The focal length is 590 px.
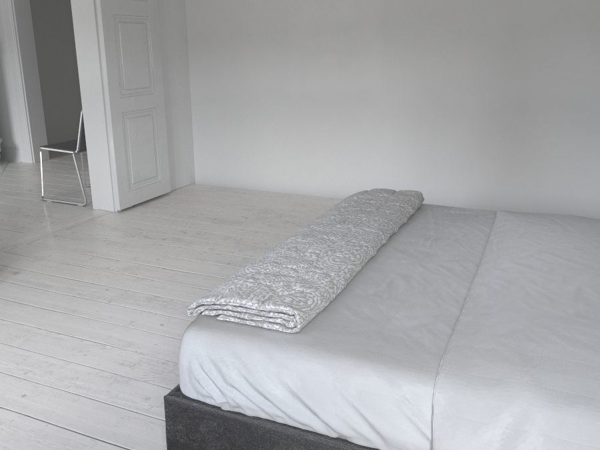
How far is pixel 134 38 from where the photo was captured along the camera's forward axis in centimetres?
455

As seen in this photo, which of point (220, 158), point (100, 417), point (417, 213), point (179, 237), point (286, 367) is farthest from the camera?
point (220, 158)

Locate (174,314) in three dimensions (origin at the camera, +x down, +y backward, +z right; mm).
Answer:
(440, -2915, -618)

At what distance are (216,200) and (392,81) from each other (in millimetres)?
1747

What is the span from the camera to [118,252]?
3780 millimetres

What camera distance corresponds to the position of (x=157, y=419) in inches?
82.9

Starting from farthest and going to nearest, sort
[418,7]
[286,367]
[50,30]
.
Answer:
[50,30], [418,7], [286,367]

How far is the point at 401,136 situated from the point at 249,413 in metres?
3.50

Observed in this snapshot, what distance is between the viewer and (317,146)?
5.05 metres

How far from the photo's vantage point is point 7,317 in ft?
9.50

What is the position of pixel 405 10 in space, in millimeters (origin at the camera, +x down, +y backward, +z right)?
(-1625, -4445, 804)

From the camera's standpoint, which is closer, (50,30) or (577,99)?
(577,99)

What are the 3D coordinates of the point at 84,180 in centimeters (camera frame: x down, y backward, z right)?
(-41, -548, -200)

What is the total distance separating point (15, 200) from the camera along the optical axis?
5.07m

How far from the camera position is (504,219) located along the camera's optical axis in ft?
7.91

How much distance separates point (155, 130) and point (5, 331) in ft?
8.33

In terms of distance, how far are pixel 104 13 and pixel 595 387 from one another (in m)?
4.05

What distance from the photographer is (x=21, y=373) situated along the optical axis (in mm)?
2410

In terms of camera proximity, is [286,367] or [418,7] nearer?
[286,367]

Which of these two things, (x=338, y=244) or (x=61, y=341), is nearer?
(x=338, y=244)

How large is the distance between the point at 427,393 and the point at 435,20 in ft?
11.9

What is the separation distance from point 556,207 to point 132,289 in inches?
122

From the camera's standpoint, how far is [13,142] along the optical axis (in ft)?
21.9
